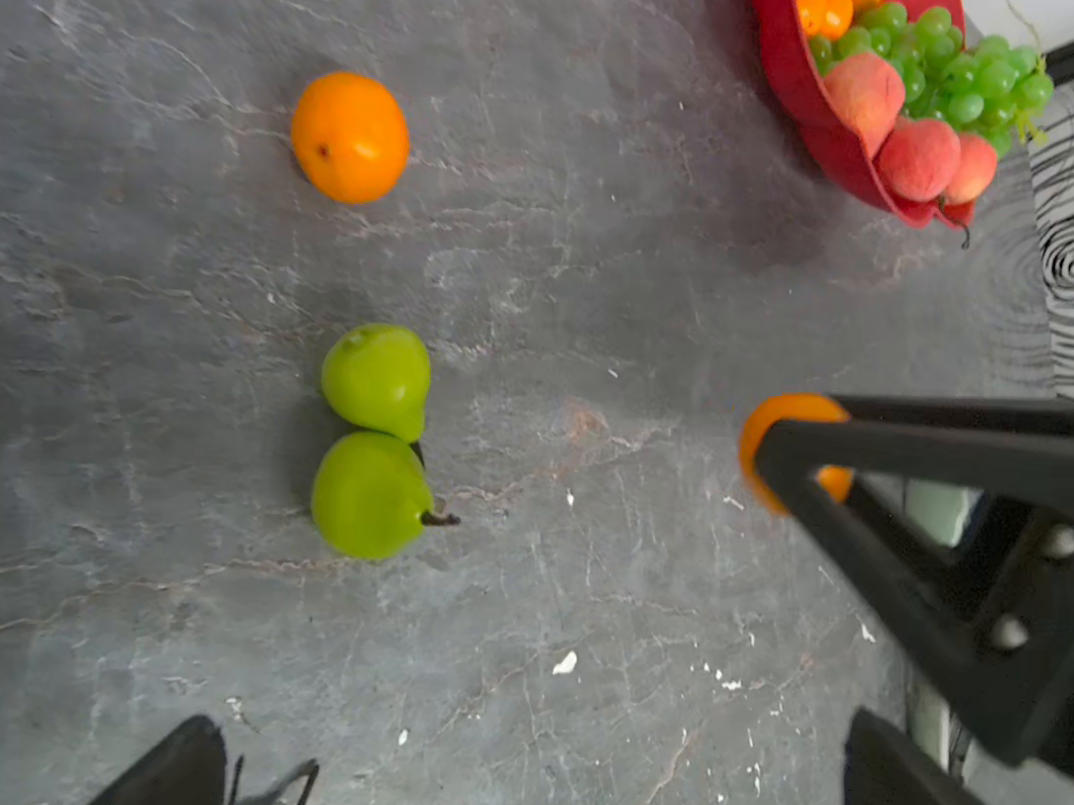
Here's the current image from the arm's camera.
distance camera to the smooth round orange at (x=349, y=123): 7.1 in.
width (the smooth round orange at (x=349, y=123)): 1.2 in.
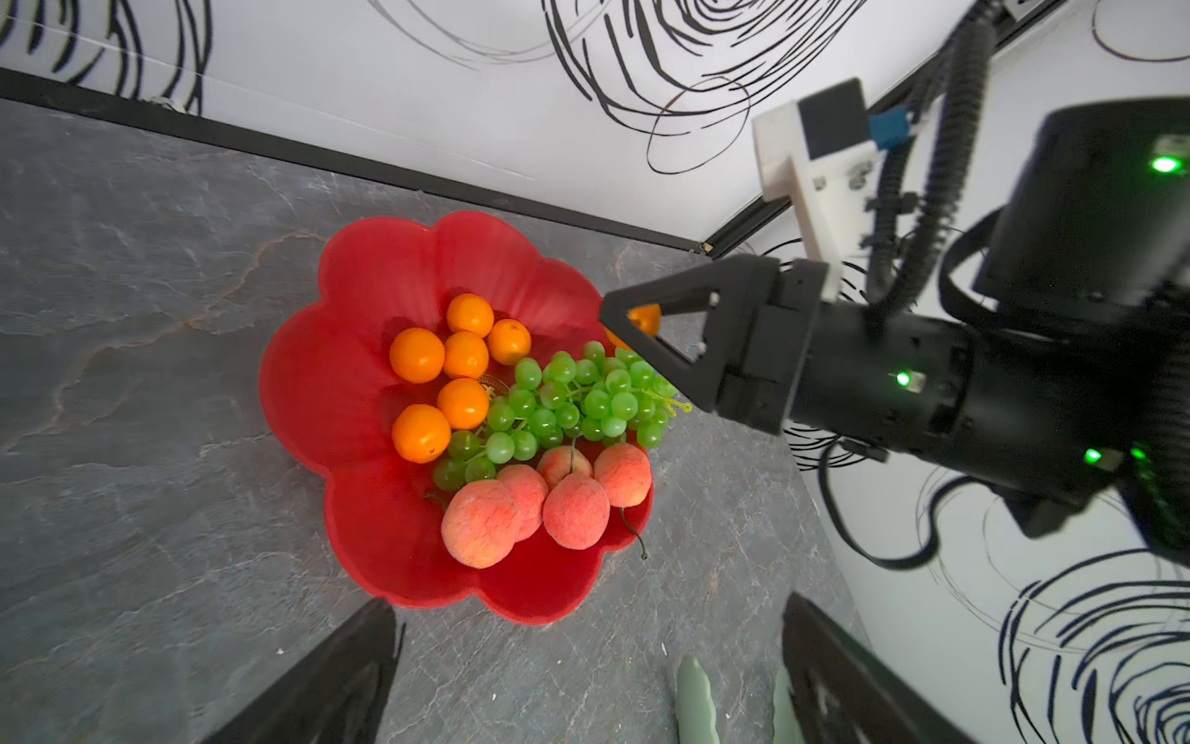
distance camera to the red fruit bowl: 10.3 in.
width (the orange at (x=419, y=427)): 1.3 in.
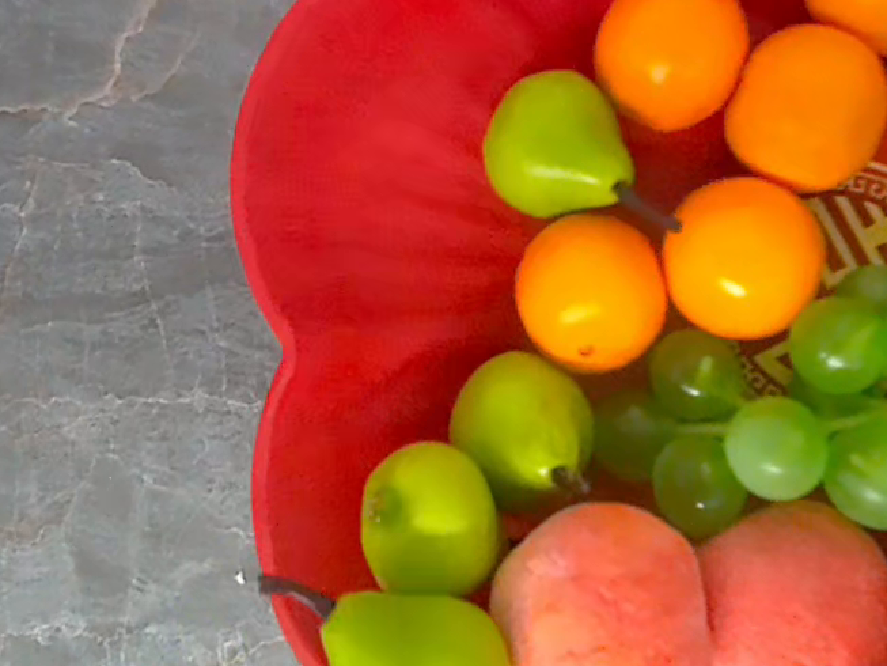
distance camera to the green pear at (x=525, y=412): 7.4 in.
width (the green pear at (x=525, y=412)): 1.2 in.
